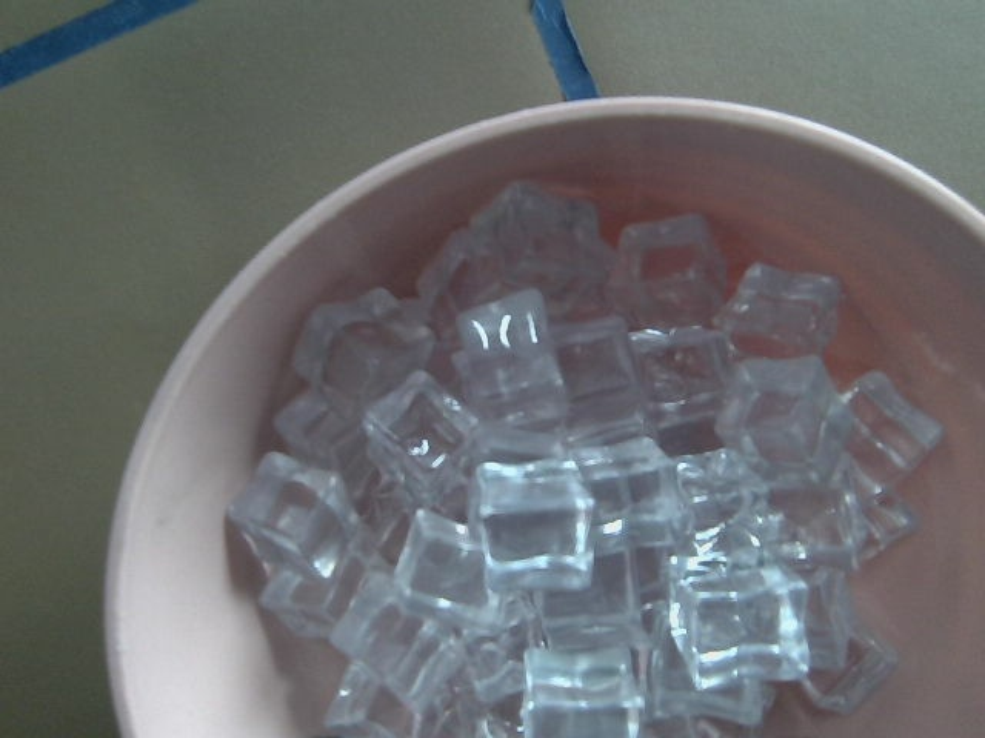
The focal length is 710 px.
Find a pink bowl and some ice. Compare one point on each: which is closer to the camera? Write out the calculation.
Pink bowl: at (798, 196), depth ≈ 14.7 cm
Ice: at (781, 314), depth ≈ 17.6 cm
Depths: 14.7 < 17.6
Closer to the camera: pink bowl
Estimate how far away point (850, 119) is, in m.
0.222
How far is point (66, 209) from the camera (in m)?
0.226
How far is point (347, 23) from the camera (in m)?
0.221
